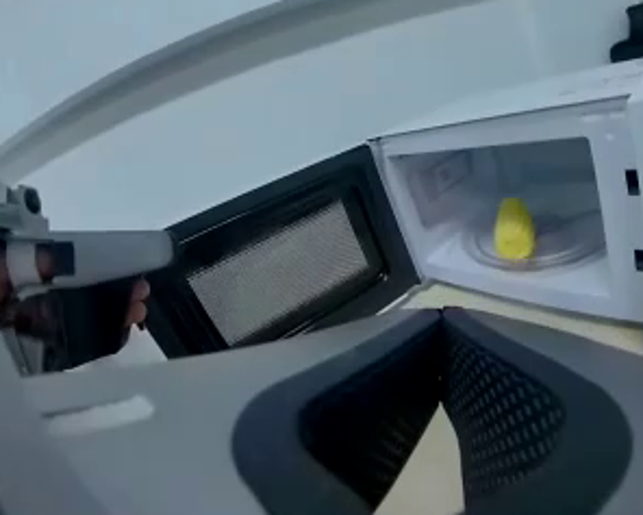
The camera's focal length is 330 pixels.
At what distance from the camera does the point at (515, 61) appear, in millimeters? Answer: 963 millimeters
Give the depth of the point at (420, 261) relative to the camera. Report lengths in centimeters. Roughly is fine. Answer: 50 centimeters
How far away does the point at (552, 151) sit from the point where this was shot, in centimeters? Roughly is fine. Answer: 45 centimeters
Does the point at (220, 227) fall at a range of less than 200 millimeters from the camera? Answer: nope
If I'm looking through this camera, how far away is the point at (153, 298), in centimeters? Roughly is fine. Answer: 41 centimeters
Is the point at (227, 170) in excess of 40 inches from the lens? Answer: yep
